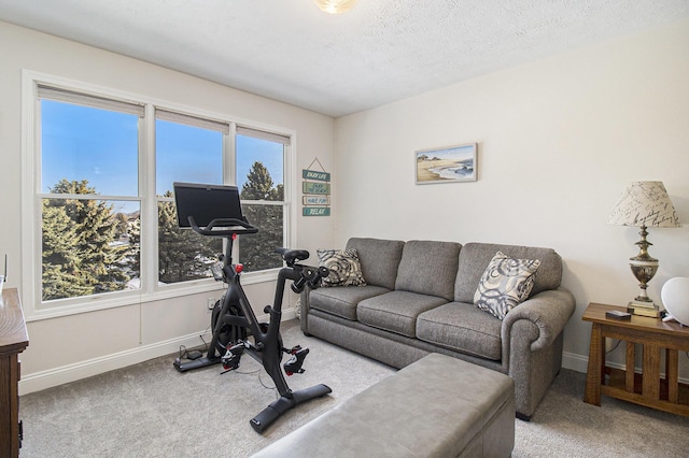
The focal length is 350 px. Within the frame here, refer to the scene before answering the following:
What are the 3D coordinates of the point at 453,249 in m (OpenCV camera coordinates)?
(1.02, 0.20, 3.24)

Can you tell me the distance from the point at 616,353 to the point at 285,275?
2.58 m

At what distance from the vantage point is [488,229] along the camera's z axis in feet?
10.7

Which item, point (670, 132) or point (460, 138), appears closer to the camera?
point (670, 132)

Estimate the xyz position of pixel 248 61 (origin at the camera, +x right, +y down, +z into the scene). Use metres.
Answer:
(-0.81, -1.41, 2.93)

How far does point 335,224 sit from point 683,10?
357cm

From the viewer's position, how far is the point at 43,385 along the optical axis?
2.45 m

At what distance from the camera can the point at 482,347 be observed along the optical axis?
7.42 feet

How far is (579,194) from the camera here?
2.76m

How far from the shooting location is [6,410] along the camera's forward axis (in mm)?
1073

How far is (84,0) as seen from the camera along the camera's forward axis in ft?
6.89

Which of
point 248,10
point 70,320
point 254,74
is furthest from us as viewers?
point 254,74

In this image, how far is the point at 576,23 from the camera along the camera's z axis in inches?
92.0

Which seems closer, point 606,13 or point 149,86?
point 606,13

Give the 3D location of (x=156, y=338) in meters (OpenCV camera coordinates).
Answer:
(-1.64, 0.95, 3.02)

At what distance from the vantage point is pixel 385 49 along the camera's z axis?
271cm

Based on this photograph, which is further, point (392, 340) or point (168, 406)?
point (392, 340)

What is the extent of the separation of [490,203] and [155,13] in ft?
9.86

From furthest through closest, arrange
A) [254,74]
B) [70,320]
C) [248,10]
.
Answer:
[254,74], [70,320], [248,10]

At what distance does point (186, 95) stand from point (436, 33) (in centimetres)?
224

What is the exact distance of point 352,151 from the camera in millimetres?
4402

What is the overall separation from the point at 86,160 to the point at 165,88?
2.95 ft

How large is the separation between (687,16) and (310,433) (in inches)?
133
